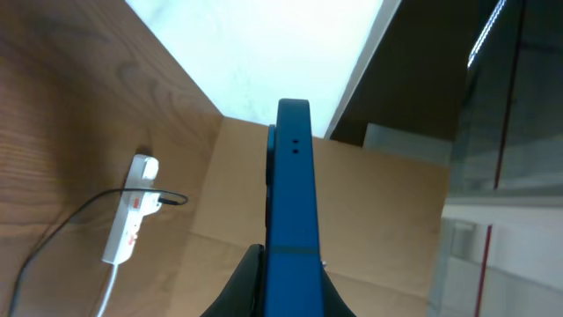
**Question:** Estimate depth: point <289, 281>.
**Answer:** 2.5 inches.

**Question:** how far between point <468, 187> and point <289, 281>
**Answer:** 113.3 inches.

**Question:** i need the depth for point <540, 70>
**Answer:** 73.9 inches.

